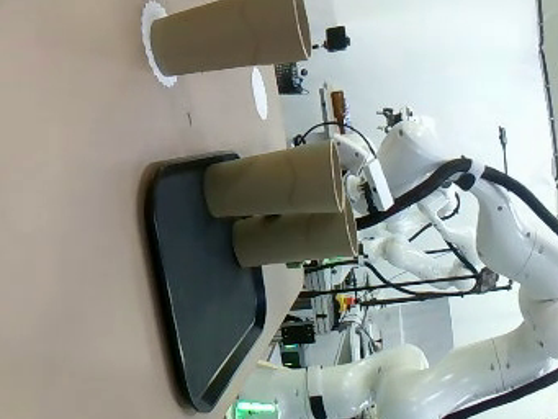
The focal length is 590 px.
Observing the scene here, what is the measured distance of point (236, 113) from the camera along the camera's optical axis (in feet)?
2.93

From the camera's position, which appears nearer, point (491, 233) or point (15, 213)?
point (15, 213)

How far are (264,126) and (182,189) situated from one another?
17.65 inches

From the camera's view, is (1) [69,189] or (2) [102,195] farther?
(2) [102,195]

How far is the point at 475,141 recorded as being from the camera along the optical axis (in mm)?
3606

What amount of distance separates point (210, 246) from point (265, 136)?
41.4cm

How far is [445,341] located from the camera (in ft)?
8.59

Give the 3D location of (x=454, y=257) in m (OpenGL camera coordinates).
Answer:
(0.820, -0.217, -2.694)

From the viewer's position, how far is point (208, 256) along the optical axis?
0.69 metres

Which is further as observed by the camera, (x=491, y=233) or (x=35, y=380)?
(x=491, y=233)

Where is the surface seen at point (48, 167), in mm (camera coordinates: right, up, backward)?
(-161, 31, -395)

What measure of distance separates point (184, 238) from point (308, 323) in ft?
7.04

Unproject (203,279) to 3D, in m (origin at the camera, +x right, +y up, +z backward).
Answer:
(-0.085, -0.078, -0.663)

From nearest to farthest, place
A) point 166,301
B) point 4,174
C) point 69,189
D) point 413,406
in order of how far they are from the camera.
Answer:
point 4,174 < point 69,189 < point 166,301 < point 413,406

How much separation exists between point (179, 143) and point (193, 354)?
0.23 meters

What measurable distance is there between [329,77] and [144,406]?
129.69 inches

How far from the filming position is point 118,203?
492 mm

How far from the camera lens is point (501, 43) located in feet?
11.32

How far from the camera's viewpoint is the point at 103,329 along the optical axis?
441 mm

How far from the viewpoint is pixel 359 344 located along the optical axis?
9.359 feet

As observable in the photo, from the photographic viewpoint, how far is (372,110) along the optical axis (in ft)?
11.88

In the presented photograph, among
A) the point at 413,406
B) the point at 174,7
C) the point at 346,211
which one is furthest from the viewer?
the point at 413,406

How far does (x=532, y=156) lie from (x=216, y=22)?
3485mm
